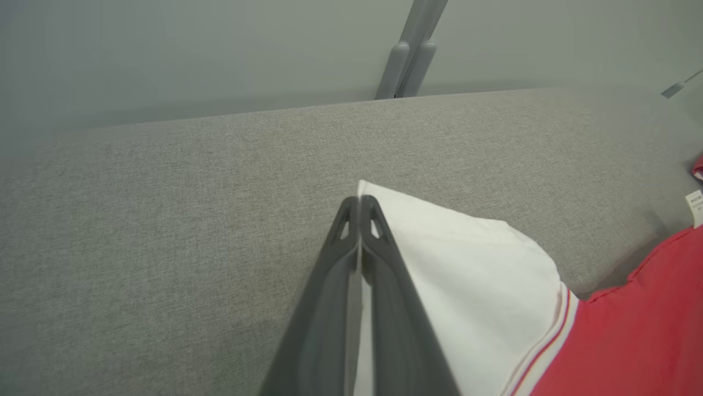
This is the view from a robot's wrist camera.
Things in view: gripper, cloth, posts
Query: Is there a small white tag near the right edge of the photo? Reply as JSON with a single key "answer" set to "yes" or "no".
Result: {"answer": "yes"}
Query: how far apart point (585, 102) and the grey post located at (409, 54)
Result: Around 34.4cm, point to point.
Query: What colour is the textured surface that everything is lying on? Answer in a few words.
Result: Plain grey
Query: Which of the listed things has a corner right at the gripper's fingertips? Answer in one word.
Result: Cloth
